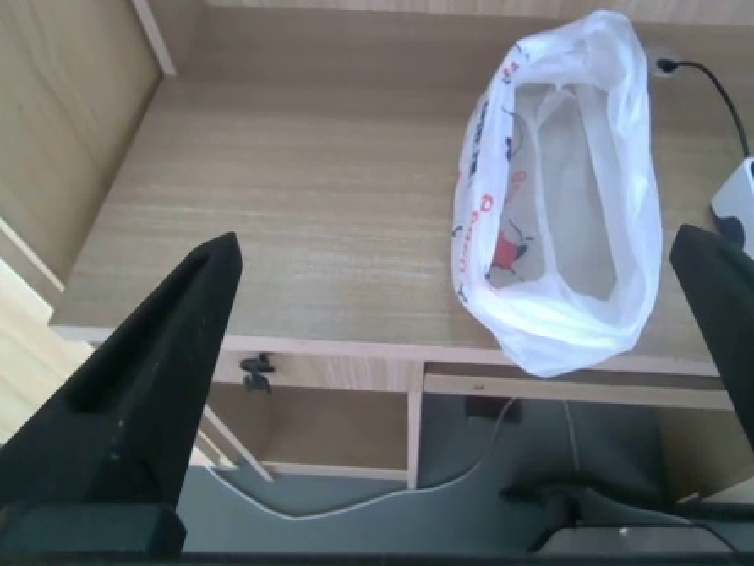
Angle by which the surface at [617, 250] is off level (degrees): 85
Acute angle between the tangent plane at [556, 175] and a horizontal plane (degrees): 4
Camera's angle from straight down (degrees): 32
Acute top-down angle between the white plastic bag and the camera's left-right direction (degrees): 80
